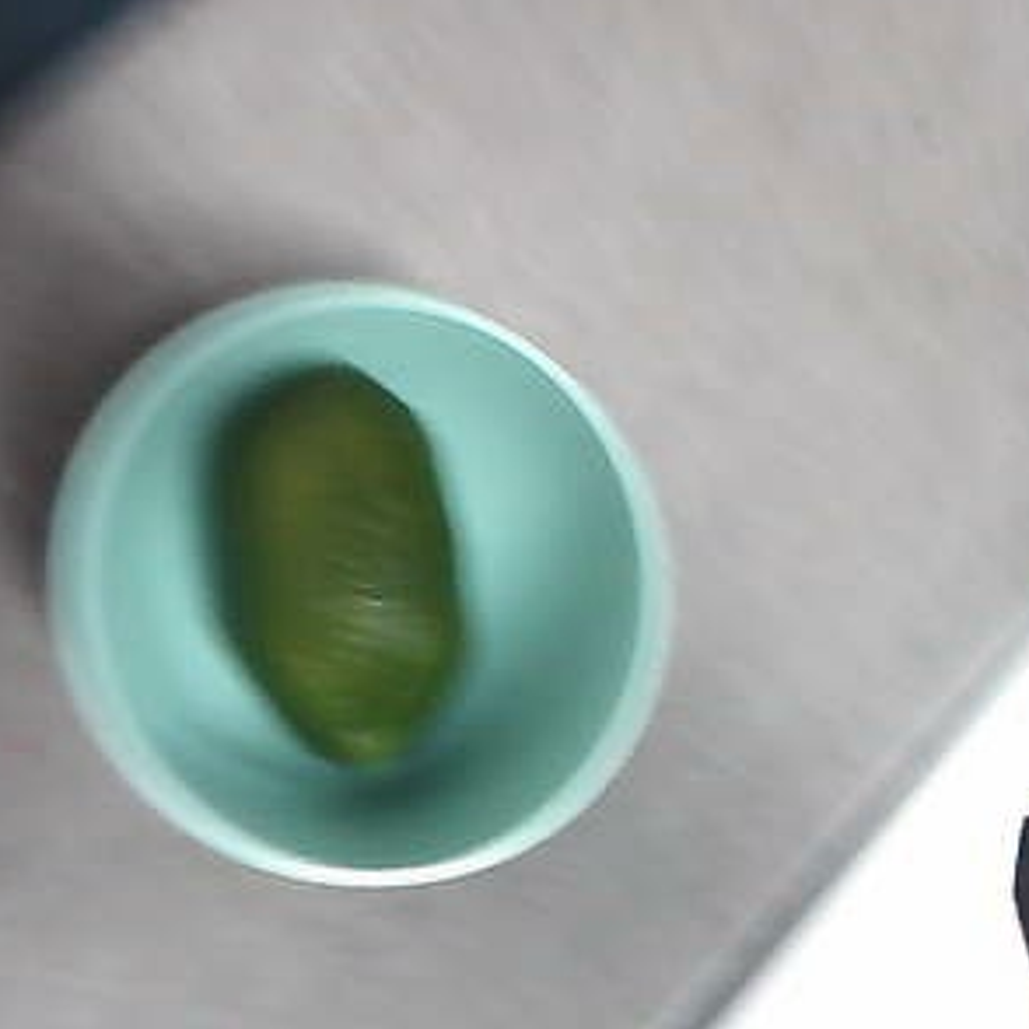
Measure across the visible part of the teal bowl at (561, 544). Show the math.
True size ~ 12.2 cm
Edge pixels: (360, 285), (360, 883)
Size in the image = 883 - 285 = 598 px
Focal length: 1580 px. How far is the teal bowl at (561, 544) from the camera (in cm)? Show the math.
Depth = focal length * true size / size in the image = 1580 * 12.2 / 598 = 32.2 cm
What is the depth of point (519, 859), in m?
0.368
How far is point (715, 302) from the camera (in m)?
0.406
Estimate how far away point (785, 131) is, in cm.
42.0
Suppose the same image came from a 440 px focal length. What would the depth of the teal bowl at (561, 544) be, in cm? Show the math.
Depth = focal length * true size / size in the image = 440 * 12.2 / 598 = 9.0 cm
